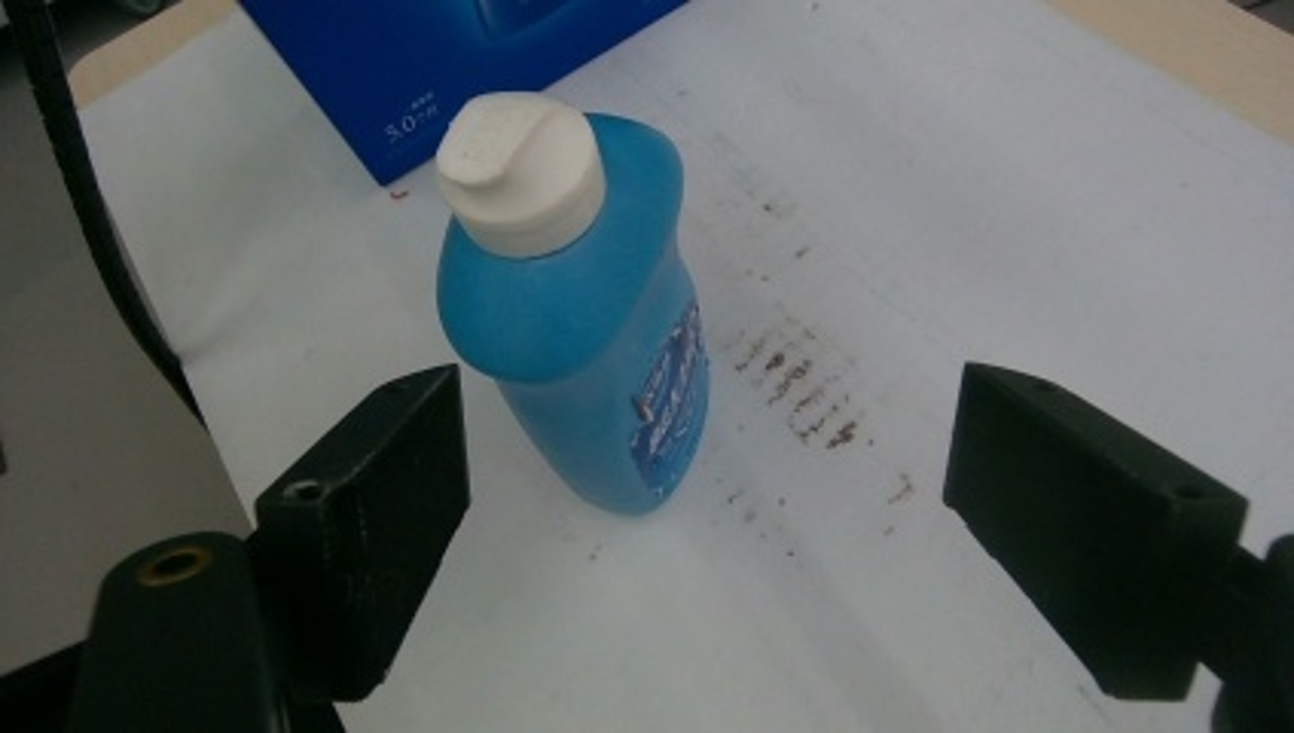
- Teleop here, how wide is the white screw cap so I can set the jaws?
[1] 4.4 cm
[2] 6.2 cm
[3] 3.2 cm
- [3]
- Which is nearer to us in this shot, the white-capped blue bottle or the blue box?
[1] the blue box
[2] the white-capped blue bottle
- [2]
